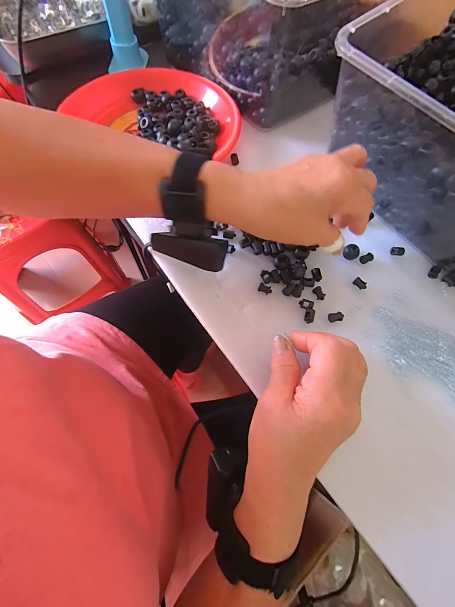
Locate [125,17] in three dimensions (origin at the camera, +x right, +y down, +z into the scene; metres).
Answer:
(-0.149, -0.417, 0.415)

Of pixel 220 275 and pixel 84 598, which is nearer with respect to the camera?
pixel 84 598

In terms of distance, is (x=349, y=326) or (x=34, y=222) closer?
(x=349, y=326)

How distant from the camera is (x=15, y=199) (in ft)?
0.73

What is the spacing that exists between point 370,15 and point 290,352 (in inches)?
12.09

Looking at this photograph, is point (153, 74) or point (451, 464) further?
point (153, 74)

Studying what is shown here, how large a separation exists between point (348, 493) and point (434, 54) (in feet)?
1.54

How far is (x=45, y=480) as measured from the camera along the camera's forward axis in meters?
0.19

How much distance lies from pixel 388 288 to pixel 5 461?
35.7 cm

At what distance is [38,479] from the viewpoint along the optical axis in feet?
0.60

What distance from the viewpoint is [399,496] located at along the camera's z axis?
0.773ft

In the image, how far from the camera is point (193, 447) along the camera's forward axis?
1.311 ft

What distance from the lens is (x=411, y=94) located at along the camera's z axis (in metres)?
0.23

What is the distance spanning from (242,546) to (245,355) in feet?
0.48

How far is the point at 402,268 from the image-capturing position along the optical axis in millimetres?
322

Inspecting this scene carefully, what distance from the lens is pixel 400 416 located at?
0.857 ft

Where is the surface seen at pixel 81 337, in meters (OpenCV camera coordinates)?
(-0.217, 0.050, 0.423)

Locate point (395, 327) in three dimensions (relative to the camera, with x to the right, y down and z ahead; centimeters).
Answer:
(17.2, 2.5, 29.0)

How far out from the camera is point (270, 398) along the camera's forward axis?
0.21 m

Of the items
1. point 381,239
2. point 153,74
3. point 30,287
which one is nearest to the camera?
point 381,239

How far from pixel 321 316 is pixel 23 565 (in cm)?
28.1

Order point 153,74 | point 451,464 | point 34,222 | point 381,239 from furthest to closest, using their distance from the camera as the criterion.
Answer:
point 34,222
point 153,74
point 381,239
point 451,464

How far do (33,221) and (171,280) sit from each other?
1.950ft
